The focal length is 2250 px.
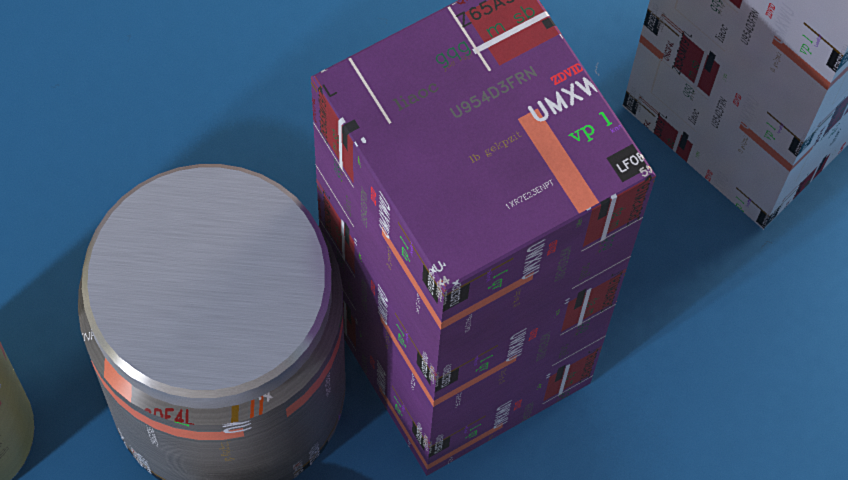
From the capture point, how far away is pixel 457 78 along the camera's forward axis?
635mm

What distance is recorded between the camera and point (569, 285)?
0.678 m

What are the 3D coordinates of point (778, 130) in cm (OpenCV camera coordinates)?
(12.1, -3.7, 76.5)

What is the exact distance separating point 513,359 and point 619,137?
0.115 meters

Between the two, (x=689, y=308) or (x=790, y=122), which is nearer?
(x=790, y=122)

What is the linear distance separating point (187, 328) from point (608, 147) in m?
0.148

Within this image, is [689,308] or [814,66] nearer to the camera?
[814,66]

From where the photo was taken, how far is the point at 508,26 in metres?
0.641

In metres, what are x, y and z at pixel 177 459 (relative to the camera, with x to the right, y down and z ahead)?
(-0.082, 0.073, 0.745)

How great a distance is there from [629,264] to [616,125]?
0.203 meters

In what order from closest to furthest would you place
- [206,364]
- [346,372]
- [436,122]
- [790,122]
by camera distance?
[436,122] → [206,364] → [790,122] → [346,372]

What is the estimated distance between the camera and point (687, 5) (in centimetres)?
74.9

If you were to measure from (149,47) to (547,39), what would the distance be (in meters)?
0.257

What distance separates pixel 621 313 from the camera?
2.696ft

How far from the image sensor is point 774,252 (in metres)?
0.831

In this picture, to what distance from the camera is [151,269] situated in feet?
2.284

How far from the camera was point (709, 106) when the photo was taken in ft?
2.600
